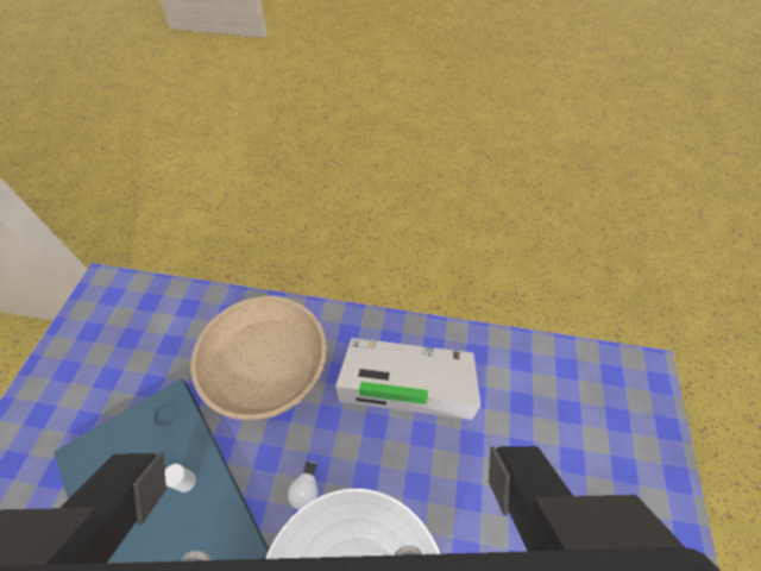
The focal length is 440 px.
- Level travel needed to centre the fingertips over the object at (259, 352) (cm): 20.5
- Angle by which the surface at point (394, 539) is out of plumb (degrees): 38
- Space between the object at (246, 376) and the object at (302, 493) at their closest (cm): 5.1
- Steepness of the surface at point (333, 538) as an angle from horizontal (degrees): 49
